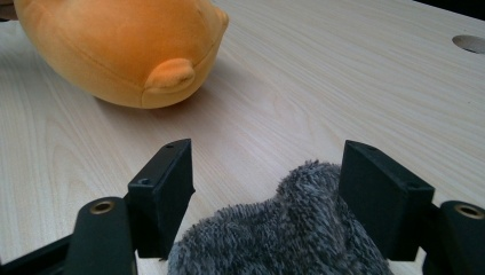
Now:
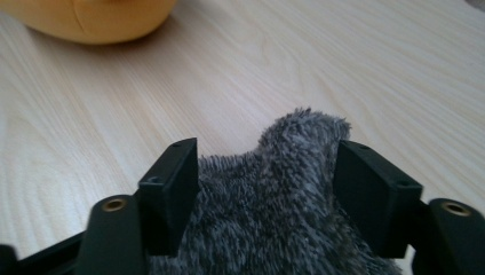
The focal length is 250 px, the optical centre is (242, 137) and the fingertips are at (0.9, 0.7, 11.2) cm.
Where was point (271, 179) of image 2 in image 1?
[289, 223]
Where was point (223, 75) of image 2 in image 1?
[242, 130]
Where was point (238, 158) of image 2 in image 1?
[260, 205]
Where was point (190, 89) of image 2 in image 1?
[214, 145]
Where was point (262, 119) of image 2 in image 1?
[278, 168]
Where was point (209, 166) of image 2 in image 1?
[236, 214]
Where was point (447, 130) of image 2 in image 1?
[453, 166]
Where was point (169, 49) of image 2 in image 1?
[196, 113]
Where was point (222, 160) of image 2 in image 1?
[246, 208]
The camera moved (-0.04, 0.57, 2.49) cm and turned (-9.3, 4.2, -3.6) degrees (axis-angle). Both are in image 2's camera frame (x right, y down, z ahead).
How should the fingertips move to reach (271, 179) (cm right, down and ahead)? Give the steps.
Match in image 1: (289, 223)
Lens distortion: small
Without the rotation = (289, 223) rotated by (9.3, -4.2, 3.6) degrees = (265, 181)
Disparity in x = 265 − 271 = -6 px, too small to triangulate
Depth by eye ≈ 10.5 cm
Right of the camera = (x − centre x) × depth / focal length = (271 − 242) × 10.5 / 250 = 1.2 cm
Down from the camera = (y − centre y) × depth / focal length = (179 − 137) × 10.5 / 250 = 1.8 cm
Offset = (right, down, depth) − fingertips = (1.2, 1.8, 10.5) − (0.9, 0.7, 11.2) = (0.3, 1.1, -0.7) cm
Between the fingers? yes
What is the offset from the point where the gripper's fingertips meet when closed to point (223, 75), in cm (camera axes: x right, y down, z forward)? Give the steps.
Match in image 1: (242, 130)
Lens distortion: small, but the parallax is too slight for a reliable depth
Depth by eye ≈ 18.3 cm
Right of the camera = (x − centre x) × depth / focal length = (223 − 242) × 18.3 / 250 = -1.4 cm
Down from the camera = (y − centre y) × depth / focal length = (75 − 137) × 18.3 / 250 = -4.5 cm
Offset = (right, down, depth) − fingertips = (-1.4, -4.5, 18.3) − (0.9, 0.7, 11.2) = (-2.3, -5.2, 7.1) cm
Between the fingers? no
